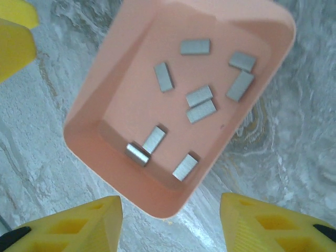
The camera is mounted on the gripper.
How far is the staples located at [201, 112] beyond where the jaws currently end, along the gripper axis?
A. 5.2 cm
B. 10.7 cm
B
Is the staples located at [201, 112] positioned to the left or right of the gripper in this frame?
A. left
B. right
B
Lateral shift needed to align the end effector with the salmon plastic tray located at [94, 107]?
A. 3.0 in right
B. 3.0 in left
B
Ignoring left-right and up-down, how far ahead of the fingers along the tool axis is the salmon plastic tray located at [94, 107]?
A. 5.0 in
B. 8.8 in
A
